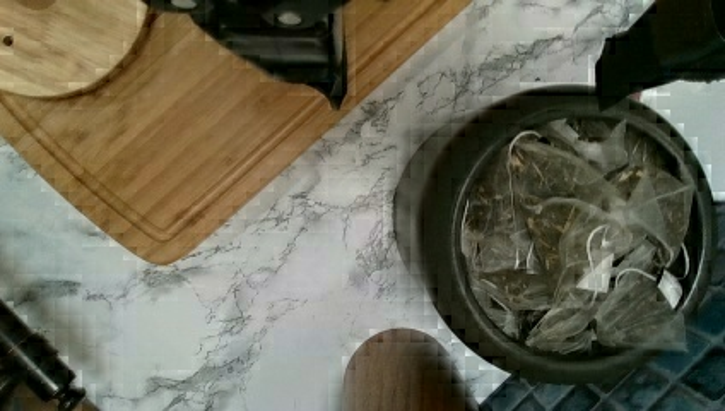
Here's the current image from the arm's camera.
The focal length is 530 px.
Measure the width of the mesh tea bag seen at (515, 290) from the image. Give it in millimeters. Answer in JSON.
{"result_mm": 20}
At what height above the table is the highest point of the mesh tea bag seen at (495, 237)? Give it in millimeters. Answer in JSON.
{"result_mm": 141}
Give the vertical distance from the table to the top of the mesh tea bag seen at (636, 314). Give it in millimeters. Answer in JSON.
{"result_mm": 155}
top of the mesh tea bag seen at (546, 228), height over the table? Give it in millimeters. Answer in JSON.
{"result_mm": 152}
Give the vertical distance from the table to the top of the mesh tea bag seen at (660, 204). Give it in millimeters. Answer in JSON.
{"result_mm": 157}
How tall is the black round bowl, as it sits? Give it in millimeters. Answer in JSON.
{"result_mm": 146}
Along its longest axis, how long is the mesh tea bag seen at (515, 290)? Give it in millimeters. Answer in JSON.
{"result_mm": 32}
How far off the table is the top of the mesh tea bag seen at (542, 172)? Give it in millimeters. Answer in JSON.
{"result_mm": 155}
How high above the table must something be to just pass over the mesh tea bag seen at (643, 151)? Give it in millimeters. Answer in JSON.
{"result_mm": 144}
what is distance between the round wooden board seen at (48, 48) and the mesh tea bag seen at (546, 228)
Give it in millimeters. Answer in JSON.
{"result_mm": 326}
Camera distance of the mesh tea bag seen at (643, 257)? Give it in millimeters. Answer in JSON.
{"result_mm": 263}
